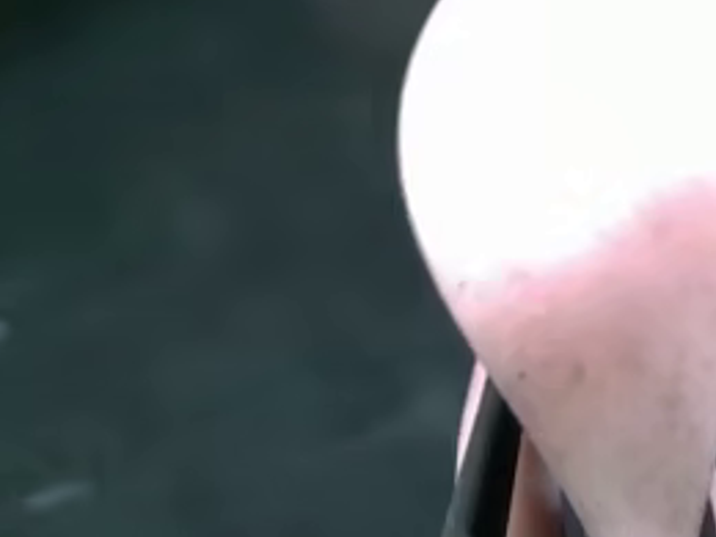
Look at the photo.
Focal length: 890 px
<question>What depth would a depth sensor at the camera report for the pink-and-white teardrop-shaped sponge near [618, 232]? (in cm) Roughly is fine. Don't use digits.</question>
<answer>seven centimetres</answer>
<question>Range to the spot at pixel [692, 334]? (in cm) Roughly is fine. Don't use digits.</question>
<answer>seven centimetres</answer>
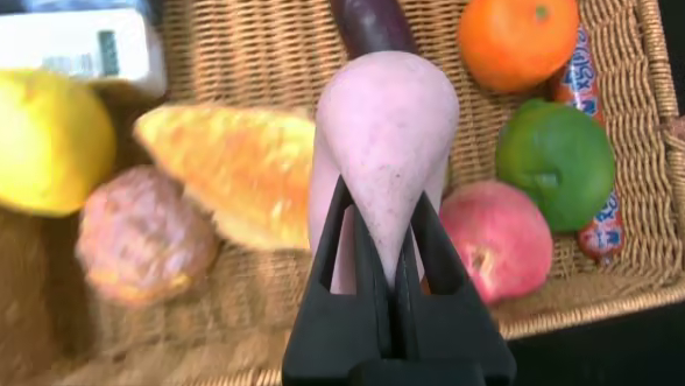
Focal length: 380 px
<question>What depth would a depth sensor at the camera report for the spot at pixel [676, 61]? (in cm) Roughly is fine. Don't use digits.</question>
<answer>twenty-nine centimetres</answer>
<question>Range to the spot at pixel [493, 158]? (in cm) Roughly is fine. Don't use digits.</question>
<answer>twenty-seven centimetres</answer>
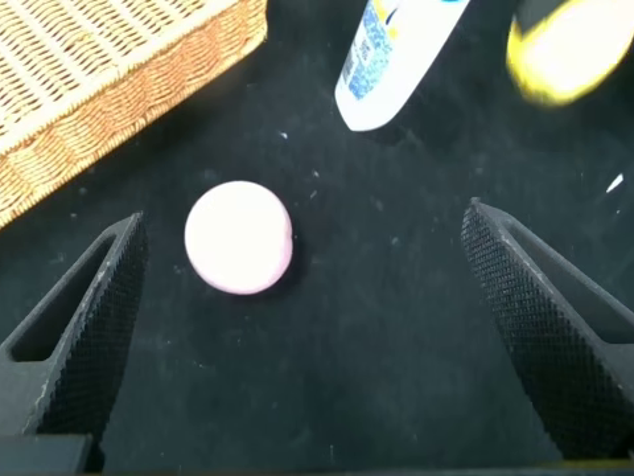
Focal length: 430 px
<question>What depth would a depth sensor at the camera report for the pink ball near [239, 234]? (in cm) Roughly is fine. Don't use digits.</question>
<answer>twenty-five centimetres</answer>
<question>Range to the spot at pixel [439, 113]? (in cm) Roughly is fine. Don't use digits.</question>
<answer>thirty-five centimetres</answer>
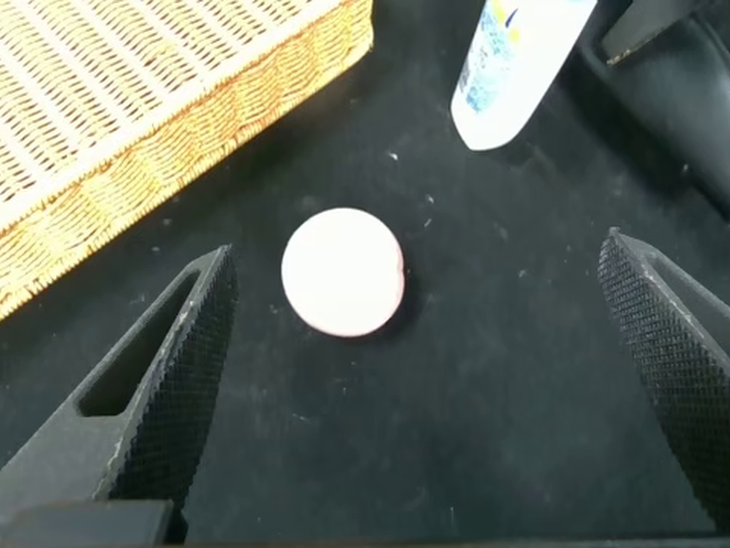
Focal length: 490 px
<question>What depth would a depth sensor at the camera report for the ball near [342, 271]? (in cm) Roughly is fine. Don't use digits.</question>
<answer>twenty-six centimetres</answer>
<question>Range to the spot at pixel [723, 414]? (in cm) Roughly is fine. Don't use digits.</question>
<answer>eight centimetres</answer>
